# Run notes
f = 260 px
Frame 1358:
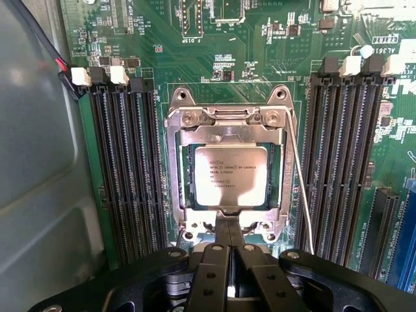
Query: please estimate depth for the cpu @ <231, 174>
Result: 0.152 m
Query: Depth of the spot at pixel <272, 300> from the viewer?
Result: 0.072 m
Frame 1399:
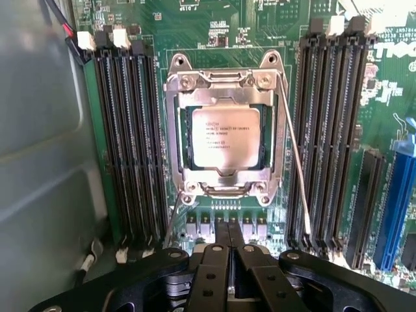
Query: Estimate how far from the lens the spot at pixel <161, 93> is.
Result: 0.163 m
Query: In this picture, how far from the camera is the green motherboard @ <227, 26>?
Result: 0.149 m
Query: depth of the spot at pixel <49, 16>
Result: 0.136 m
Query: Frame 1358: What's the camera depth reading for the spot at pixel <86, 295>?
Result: 0.076 m
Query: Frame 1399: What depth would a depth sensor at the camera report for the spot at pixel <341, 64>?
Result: 0.148 m
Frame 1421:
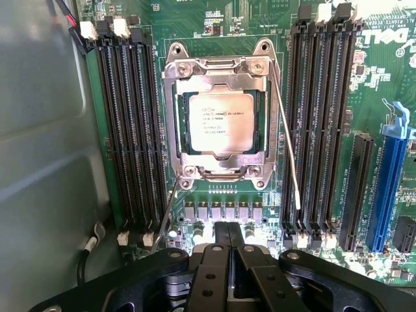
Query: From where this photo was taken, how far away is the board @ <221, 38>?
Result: 0.161 m
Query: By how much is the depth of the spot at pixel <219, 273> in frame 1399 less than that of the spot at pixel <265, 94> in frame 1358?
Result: 0.055 m
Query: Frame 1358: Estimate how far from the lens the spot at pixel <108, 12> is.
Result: 0.135 m
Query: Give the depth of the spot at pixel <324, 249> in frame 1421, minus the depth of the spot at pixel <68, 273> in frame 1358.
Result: 0.050 m
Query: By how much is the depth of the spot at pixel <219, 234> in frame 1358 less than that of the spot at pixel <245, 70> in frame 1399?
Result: 0.021 m
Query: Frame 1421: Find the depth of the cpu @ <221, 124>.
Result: 0.171 m
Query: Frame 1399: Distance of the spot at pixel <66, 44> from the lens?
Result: 0.149 m
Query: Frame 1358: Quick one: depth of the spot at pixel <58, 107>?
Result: 0.139 m
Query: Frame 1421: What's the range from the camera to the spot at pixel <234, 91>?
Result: 0.164 m
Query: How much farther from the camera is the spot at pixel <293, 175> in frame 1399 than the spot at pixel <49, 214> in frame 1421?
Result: 0.026 m
